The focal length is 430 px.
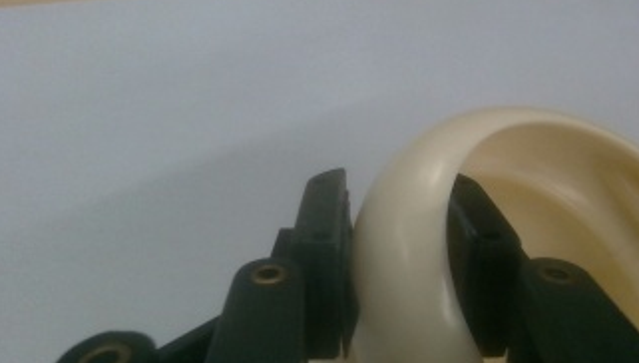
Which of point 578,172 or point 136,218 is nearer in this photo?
point 578,172

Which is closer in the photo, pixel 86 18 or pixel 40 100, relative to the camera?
pixel 40 100

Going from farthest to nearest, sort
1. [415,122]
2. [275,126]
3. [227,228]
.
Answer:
[415,122], [275,126], [227,228]

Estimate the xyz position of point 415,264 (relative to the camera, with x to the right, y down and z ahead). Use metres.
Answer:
(0.016, 0.014, 0.073)

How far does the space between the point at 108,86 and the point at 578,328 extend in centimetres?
20.1

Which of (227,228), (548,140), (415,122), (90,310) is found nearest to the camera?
(548,140)

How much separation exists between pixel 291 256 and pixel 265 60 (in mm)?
169

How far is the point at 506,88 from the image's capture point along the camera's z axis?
0.261 m

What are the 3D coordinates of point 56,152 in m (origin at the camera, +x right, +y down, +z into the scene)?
(-0.104, -0.011, 0.177)

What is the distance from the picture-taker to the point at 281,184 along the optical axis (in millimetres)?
192

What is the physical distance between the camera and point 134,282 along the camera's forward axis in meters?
0.159

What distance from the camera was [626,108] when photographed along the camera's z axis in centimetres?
28.0

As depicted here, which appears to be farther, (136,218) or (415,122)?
(415,122)

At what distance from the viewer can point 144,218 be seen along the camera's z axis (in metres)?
0.171

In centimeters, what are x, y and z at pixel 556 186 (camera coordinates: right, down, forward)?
(6.9, 0.1, 12.2)

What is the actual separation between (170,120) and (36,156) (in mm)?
52

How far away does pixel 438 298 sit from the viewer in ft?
0.231

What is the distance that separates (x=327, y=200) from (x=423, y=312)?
32 millimetres

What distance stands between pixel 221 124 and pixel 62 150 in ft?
0.209

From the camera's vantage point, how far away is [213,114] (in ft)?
0.666

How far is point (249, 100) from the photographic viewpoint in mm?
211

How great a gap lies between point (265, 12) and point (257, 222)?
0.128 metres

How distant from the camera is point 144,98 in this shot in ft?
0.652
